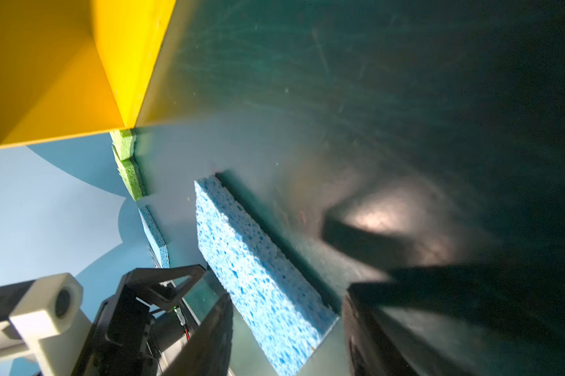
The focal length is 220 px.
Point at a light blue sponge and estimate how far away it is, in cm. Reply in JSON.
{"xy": [278, 303], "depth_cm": 11.3}
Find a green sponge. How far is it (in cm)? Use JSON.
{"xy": [127, 166], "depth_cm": 39.5}
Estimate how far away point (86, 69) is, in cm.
29.4
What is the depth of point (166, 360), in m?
0.49
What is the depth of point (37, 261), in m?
0.56
